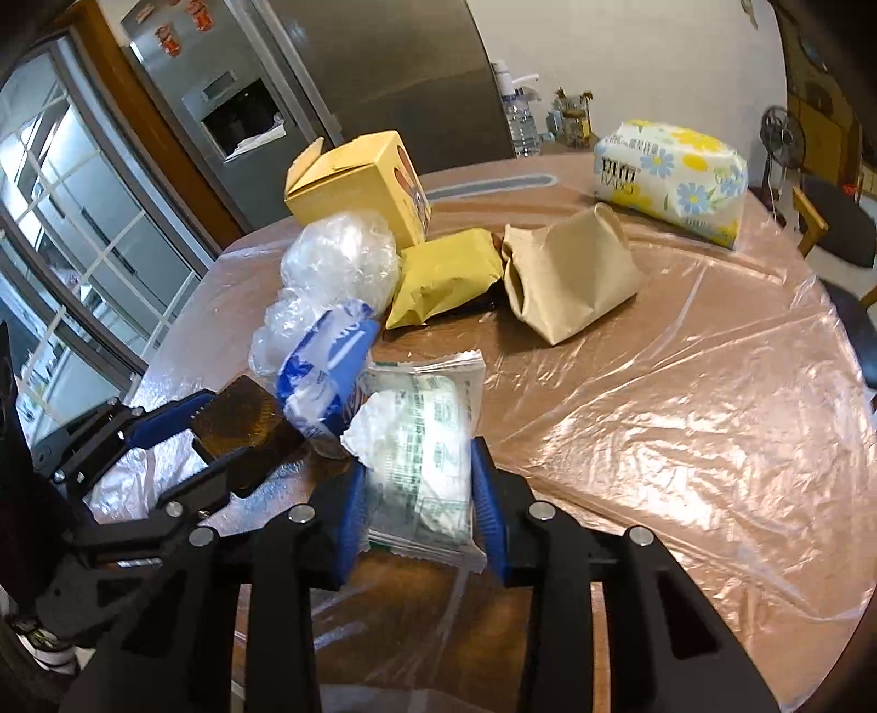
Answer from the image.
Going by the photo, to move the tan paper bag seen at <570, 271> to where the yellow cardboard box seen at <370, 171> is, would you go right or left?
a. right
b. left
b. left
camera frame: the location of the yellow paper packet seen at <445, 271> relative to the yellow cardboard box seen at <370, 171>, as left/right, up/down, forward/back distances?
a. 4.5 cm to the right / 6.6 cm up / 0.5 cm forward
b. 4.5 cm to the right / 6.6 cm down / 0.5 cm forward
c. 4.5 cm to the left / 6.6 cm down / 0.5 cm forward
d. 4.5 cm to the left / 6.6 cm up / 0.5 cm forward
b. 4.5 cm to the right / 6.6 cm down / 0.5 cm forward
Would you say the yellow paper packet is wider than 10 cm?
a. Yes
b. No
b. No
